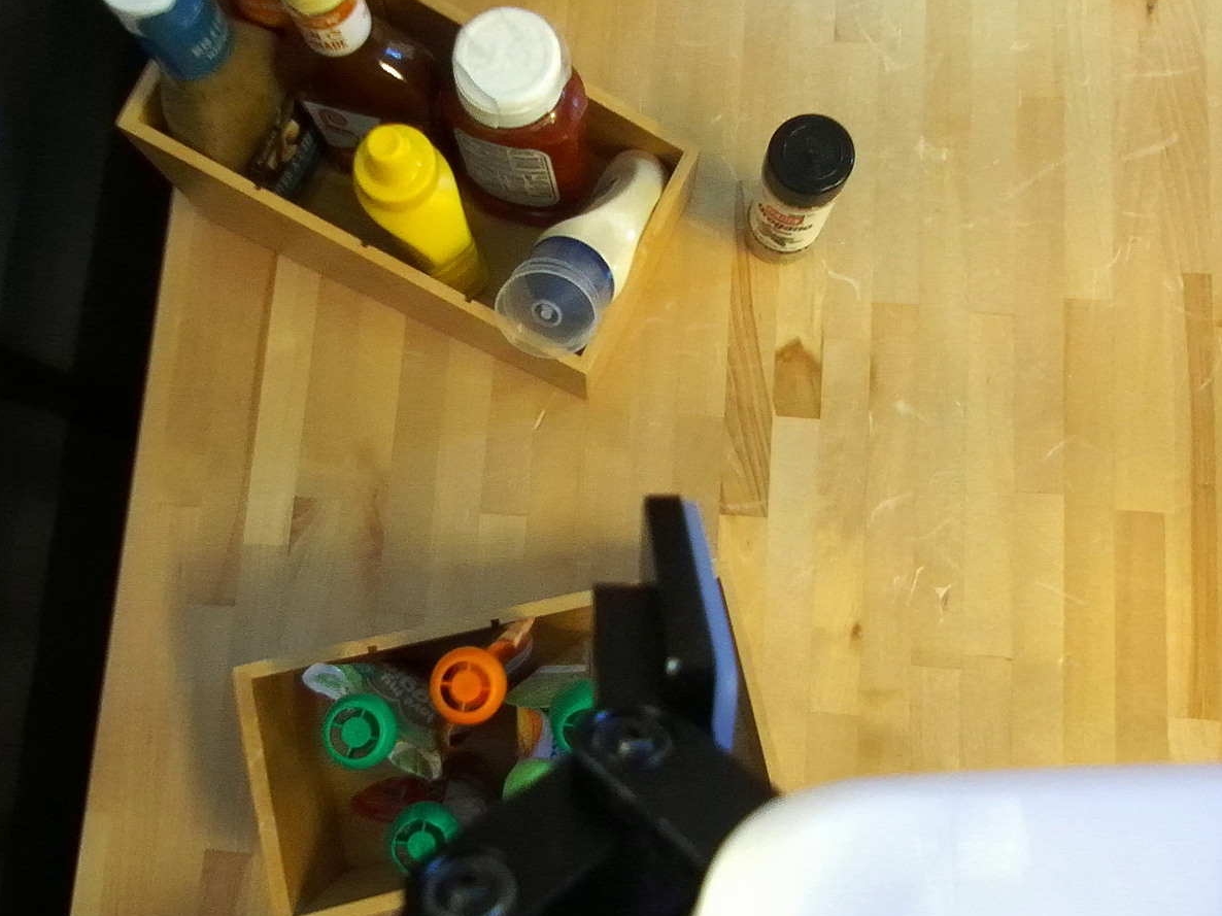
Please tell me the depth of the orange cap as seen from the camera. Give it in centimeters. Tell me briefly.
45.8 centimeters or so.
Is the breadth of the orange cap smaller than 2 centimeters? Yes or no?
No
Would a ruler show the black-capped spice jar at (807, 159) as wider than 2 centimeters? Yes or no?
Yes
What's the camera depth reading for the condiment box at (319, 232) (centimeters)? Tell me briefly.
Depth: 57.2 centimeters.
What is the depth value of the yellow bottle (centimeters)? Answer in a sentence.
It's 52.3 centimeters away.
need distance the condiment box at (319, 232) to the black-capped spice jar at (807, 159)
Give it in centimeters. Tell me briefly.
About 25.5 centimeters.
